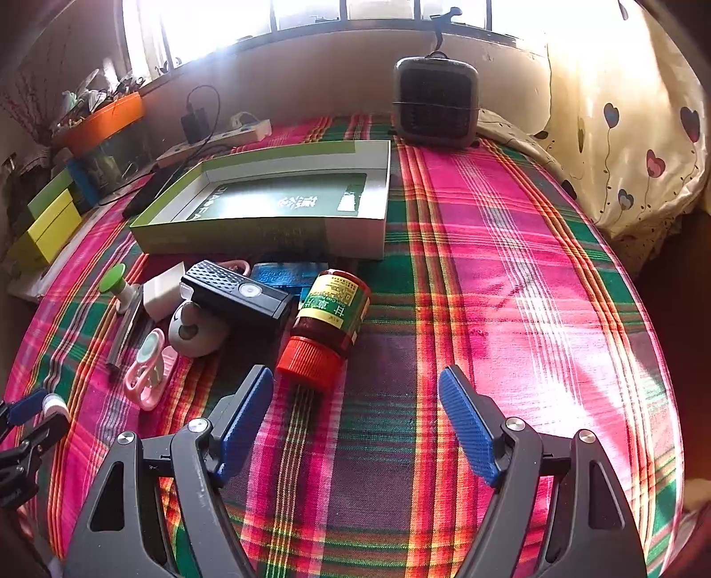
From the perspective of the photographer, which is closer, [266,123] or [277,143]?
[277,143]

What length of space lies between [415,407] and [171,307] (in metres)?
0.171

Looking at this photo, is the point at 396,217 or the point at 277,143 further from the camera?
the point at 277,143

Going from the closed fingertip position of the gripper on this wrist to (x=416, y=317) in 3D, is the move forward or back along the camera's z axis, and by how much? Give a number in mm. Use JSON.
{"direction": "forward", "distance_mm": 27}

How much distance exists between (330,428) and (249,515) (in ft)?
0.204

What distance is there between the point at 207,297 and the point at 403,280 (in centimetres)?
12.0

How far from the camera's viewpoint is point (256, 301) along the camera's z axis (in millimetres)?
140

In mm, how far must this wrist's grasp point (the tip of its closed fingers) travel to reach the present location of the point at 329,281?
47

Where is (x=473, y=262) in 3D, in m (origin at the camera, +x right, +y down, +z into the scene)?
(0.085, -0.025, 0.181)

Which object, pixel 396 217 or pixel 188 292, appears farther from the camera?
pixel 396 217

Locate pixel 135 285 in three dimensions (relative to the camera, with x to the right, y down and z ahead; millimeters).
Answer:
(-198, -12, 190)

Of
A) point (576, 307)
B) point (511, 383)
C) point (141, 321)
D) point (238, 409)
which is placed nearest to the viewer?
point (238, 409)

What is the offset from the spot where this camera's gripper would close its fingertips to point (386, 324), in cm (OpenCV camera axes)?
(1.7, -2.2, 2.6)

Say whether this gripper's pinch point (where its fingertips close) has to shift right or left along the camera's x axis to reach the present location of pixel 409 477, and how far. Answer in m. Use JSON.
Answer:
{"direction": "right", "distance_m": 0.024}

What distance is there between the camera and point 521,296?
0.158m

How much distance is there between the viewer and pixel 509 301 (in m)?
0.157

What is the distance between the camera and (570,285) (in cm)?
16.1

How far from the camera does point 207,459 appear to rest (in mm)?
59

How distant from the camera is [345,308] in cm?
12.8

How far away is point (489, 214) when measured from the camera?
0.220m

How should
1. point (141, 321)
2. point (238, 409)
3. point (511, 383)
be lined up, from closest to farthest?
1. point (238, 409)
2. point (511, 383)
3. point (141, 321)

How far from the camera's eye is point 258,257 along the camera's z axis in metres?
0.195

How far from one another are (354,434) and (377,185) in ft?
0.728

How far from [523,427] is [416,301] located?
10.5cm

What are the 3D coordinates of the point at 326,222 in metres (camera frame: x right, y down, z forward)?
(-0.017, -0.048, 0.169)

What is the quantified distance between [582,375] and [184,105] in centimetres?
79.6

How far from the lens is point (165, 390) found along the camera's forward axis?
134 millimetres
